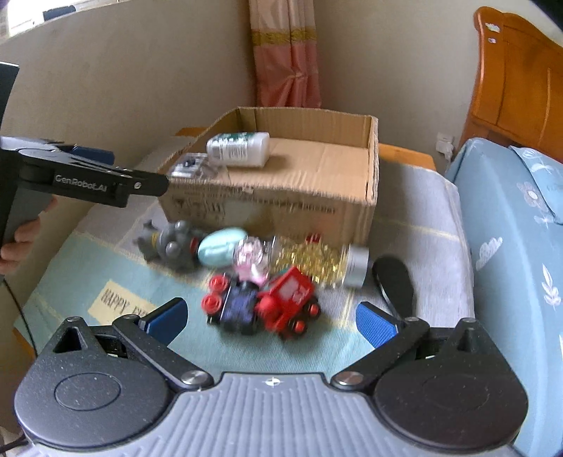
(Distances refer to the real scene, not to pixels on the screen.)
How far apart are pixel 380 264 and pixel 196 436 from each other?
259mm

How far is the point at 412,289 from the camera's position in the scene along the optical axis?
23.7cm

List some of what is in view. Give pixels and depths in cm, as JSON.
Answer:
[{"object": "red toy train", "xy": [289, 299], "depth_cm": 21.2}, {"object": "grey toy", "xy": [169, 246], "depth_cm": 26.4}, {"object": "green label", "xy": [239, 149], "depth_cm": 35.2}, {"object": "dark blue toy car", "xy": [239, 306], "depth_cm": 22.3}, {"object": "pink globe", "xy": [252, 260], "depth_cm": 23.7}, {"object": "open cardboard box", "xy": [282, 207], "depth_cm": 25.6}]

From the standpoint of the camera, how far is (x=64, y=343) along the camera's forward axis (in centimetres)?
6.4

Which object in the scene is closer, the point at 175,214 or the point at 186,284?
the point at 186,284

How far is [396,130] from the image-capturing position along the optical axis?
1103 millimetres

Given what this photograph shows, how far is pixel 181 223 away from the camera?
0.28 metres

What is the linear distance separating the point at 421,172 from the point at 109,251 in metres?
0.50

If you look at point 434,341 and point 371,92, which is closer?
point 434,341

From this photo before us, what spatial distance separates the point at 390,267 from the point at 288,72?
848 mm

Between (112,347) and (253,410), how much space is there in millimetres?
63

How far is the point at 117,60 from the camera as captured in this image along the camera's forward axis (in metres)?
0.37

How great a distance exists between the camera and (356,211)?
231 mm

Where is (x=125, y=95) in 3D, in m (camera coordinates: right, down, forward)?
(-0.314, -0.308, 0.429)

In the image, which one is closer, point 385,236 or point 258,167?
point 385,236

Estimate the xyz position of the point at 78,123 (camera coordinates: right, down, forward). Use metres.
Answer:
(-0.360, -0.217, 0.349)

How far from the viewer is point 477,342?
0.07 metres

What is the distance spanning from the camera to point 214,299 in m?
0.23
